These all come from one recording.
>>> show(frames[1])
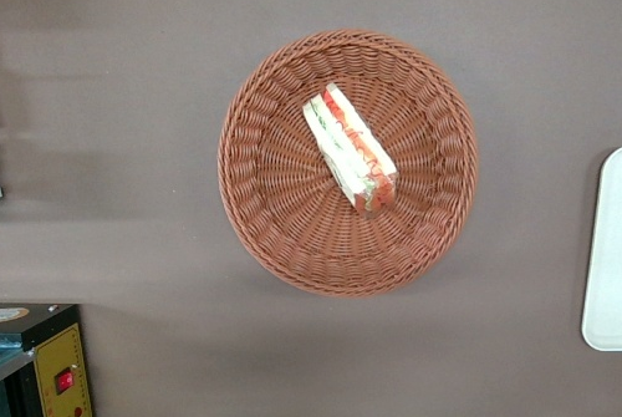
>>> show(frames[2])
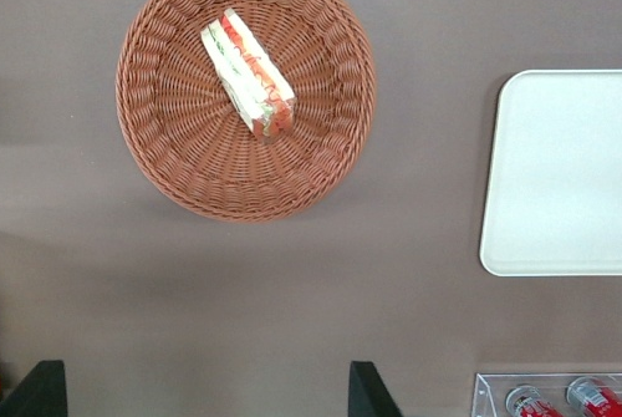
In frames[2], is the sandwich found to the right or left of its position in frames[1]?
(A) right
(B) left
B
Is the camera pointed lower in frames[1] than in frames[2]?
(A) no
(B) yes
A
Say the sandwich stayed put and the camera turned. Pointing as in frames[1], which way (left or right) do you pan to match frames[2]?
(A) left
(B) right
B
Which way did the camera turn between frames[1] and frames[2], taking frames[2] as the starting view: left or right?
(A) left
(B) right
A
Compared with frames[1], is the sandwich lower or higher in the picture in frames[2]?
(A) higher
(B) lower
A
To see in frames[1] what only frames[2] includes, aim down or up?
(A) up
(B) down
B
